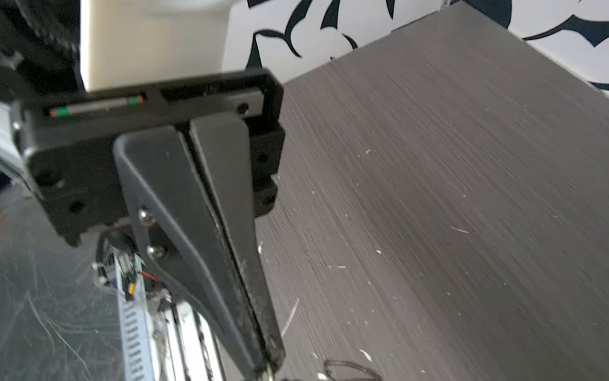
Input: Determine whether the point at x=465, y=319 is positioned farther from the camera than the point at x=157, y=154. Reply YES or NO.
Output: YES
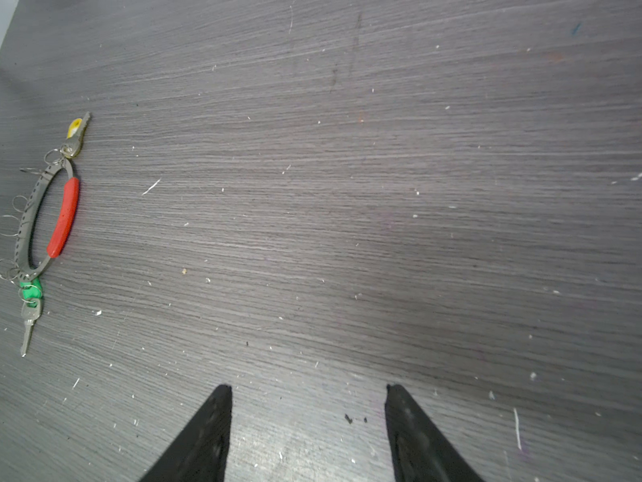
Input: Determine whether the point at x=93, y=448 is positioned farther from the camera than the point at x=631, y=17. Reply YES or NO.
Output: YES
